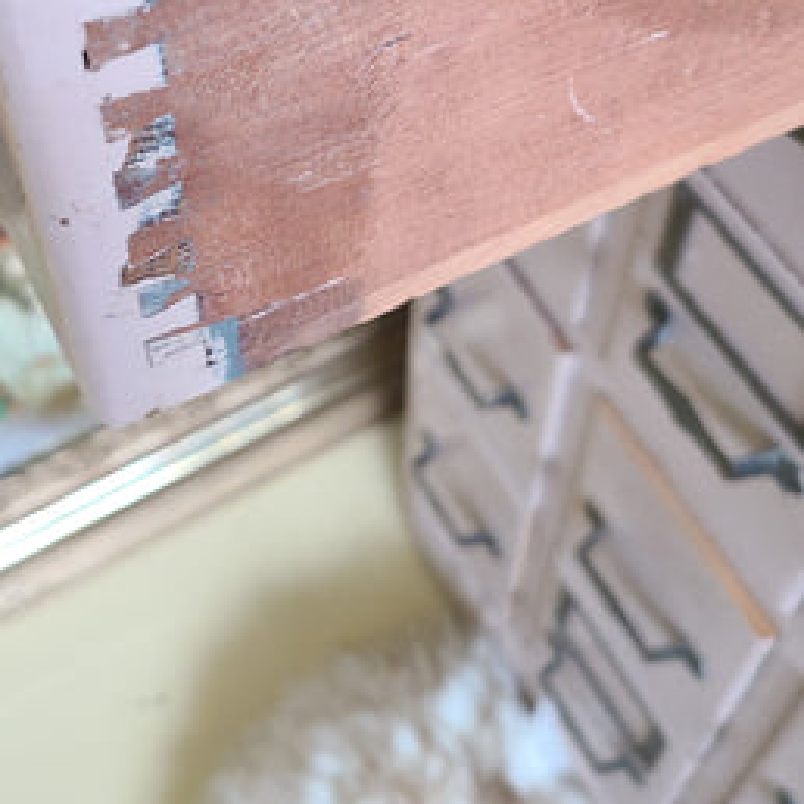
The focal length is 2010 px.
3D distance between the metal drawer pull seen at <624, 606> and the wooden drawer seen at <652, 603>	3.0 centimetres
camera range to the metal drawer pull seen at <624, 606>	109.3 centimetres
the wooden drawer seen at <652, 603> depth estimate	106.6 centimetres
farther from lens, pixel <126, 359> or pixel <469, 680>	pixel <469, 680>
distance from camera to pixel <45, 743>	128.6 centimetres
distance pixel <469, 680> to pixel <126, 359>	67.8 centimetres
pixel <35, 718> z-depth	129.6 centimetres
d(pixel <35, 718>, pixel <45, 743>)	1.8 centimetres
